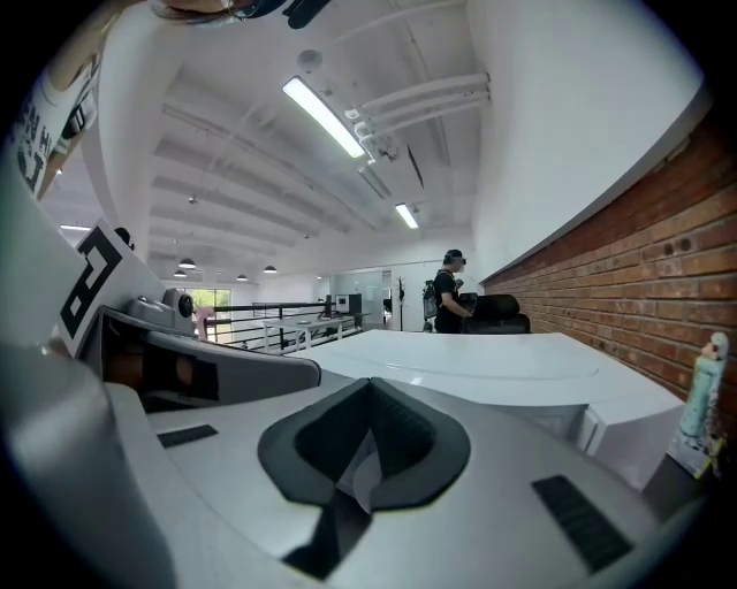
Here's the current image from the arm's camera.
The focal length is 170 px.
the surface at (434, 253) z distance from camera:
440 cm.
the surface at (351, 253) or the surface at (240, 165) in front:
The surface at (240, 165).
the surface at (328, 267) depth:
516 cm.
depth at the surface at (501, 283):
228 cm.
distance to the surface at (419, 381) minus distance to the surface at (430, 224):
-417 cm.
